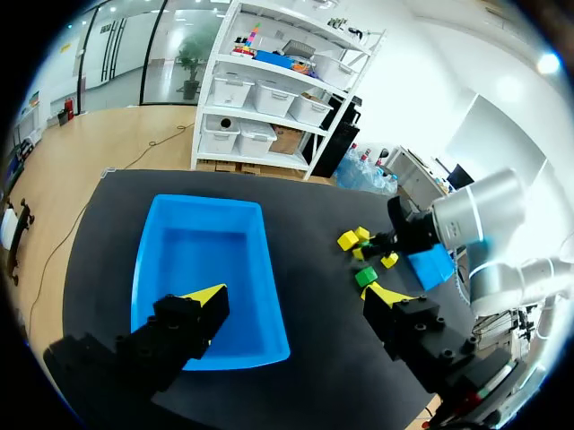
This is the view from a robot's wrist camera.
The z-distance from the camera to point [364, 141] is 2.19m.
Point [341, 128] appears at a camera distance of 1.67m.
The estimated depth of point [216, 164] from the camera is 1.53m.
